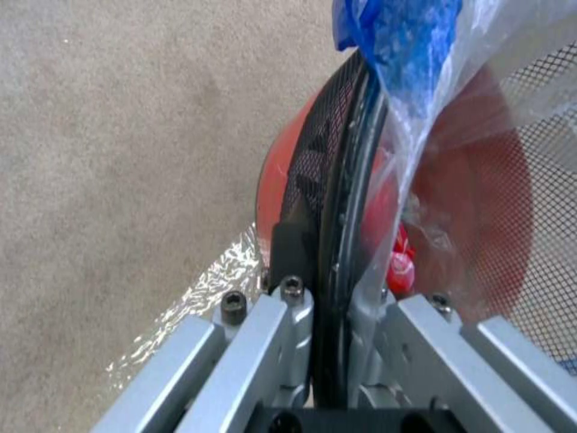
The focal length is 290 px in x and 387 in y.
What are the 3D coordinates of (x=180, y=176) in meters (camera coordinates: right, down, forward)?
(-0.149, -0.041, 0.410)

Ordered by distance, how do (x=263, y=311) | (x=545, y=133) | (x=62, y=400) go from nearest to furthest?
(x=263, y=311), (x=545, y=133), (x=62, y=400)

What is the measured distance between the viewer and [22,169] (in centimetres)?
38.4

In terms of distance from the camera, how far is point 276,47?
1.539ft

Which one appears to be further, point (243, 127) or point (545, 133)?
point (243, 127)

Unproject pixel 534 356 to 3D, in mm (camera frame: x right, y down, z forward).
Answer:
(60, 26, 70)

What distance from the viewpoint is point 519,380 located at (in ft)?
0.22

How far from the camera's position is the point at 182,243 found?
395 millimetres

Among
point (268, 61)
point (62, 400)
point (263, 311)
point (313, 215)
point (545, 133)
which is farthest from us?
point (268, 61)

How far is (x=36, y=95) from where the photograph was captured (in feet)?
1.33

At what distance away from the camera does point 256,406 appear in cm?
6.9

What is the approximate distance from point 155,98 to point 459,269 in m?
0.42

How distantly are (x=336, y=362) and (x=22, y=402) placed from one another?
42.8 centimetres

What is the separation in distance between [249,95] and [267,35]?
3.43 inches

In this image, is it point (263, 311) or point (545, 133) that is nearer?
point (263, 311)

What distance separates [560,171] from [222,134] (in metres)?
0.37

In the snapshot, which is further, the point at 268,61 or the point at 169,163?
the point at 268,61

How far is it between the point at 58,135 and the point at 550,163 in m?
0.53

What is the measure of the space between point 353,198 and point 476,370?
4.8 centimetres

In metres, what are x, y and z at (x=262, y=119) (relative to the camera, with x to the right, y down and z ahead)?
(-0.037, -0.110, 0.447)

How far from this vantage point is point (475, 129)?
0.19m

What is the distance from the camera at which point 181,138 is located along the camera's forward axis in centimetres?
42.2

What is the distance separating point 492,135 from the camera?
7.46 inches
